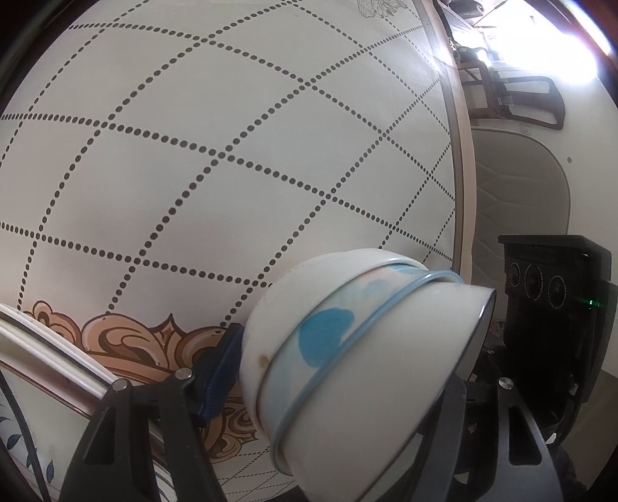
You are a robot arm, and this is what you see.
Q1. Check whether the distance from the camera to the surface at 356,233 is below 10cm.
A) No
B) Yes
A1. A

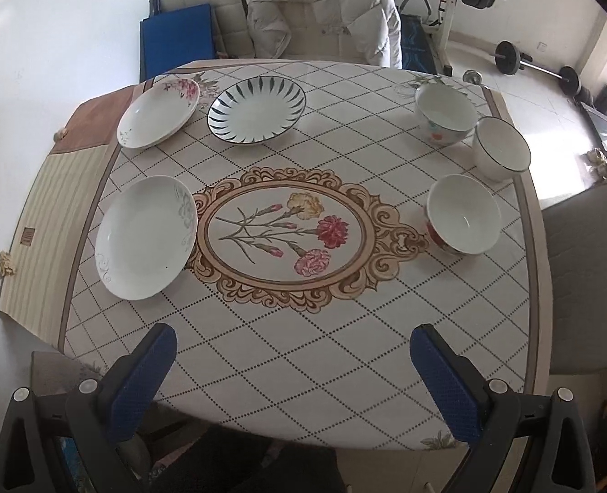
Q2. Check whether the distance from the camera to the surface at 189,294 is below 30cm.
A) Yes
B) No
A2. B

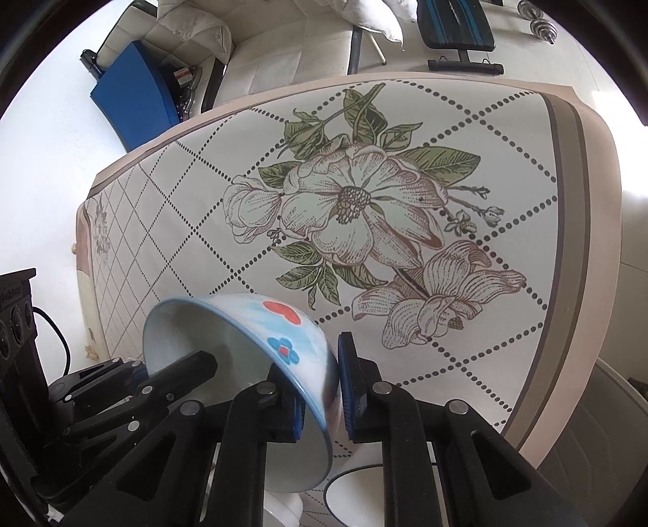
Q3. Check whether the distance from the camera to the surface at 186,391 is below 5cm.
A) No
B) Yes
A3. A

